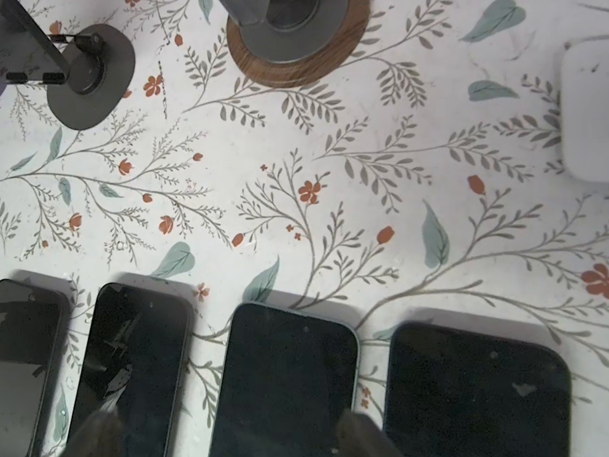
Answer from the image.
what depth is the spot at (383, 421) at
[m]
0.213 m
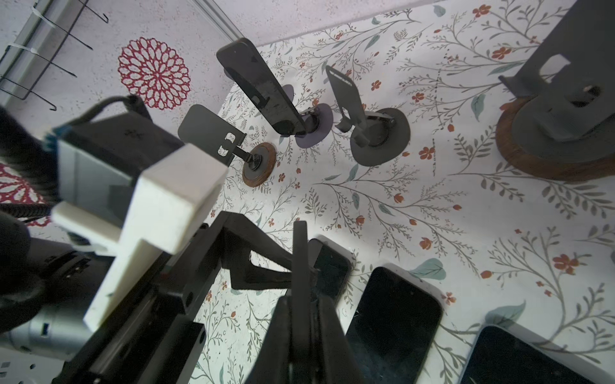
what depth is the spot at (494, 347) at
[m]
0.167 m
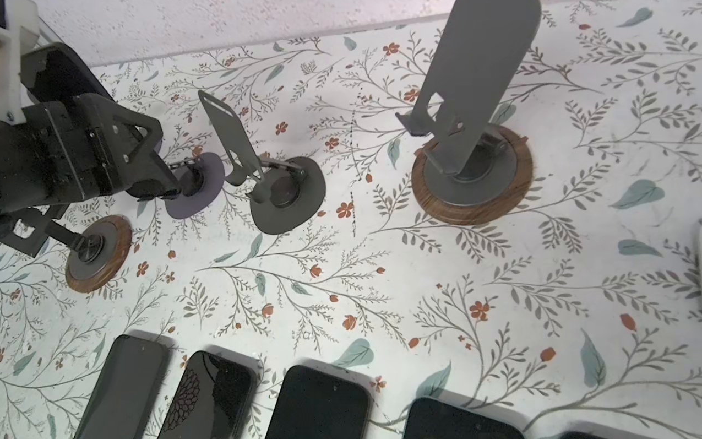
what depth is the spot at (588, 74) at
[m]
0.333 m
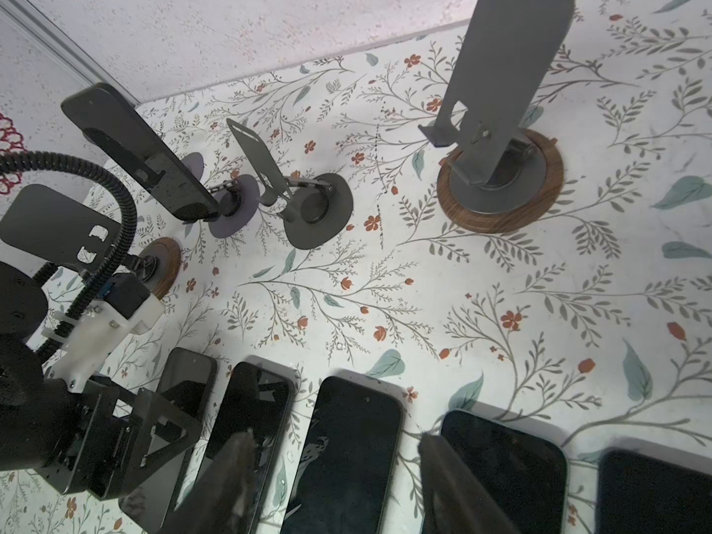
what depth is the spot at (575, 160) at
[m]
0.263 m
